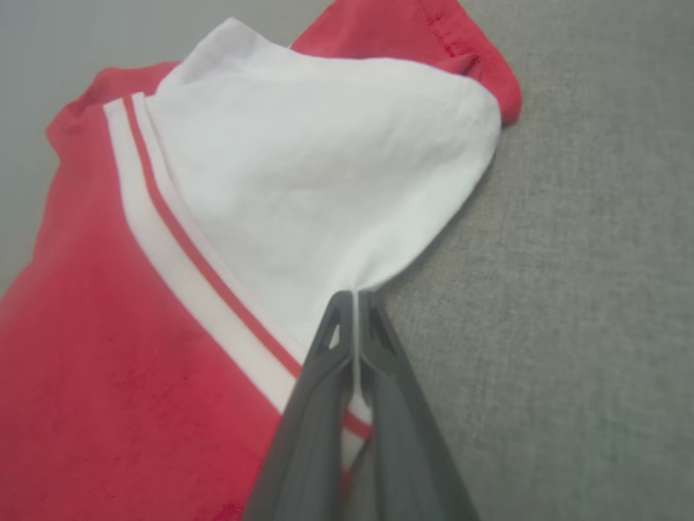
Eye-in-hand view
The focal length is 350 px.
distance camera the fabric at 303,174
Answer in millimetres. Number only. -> 110
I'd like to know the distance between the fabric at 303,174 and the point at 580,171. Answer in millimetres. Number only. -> 93
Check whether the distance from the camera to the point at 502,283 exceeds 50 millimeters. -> Yes
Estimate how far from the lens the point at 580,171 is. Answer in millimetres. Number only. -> 118
